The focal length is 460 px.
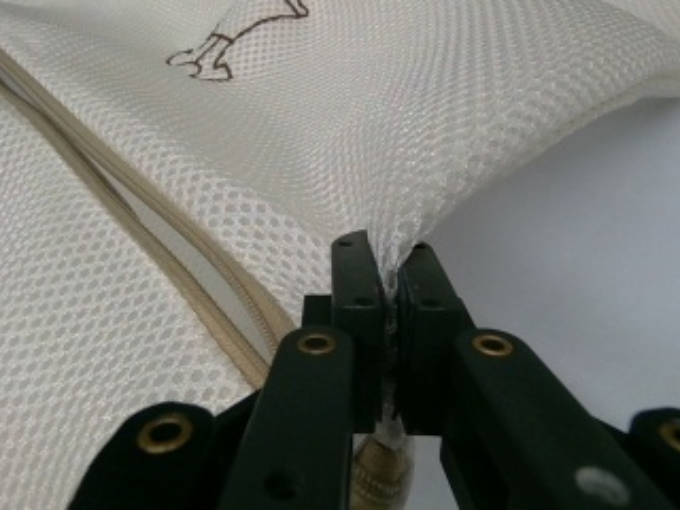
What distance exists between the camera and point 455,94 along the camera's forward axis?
0.134 metres

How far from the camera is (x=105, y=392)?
111 millimetres

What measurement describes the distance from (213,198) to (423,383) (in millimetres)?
83

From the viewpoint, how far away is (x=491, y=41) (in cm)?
15.3

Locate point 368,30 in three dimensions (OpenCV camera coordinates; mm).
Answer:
(13, -102, 208)

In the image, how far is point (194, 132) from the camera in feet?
0.554

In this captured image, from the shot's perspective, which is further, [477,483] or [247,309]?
[247,309]

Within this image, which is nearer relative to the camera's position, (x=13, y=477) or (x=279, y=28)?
(x=13, y=477)

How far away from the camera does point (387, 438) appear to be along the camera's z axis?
0.089 metres

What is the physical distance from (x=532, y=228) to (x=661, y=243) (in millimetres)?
48

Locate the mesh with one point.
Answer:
(398,173)

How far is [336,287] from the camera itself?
8.3 centimetres

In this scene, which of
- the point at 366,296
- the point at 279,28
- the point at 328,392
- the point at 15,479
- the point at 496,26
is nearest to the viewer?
the point at 328,392

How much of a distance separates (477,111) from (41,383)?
5.27 inches

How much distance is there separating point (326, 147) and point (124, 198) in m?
0.074

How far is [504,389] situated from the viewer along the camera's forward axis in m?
0.060

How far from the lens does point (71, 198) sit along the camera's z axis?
16.4cm

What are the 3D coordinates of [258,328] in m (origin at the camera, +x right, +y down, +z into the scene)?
(-0.019, 0.017, 0.105)

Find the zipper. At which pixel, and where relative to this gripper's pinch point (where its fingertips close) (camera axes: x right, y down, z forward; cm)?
(151, 236), offset (-6.5, -1.2, 2.7)
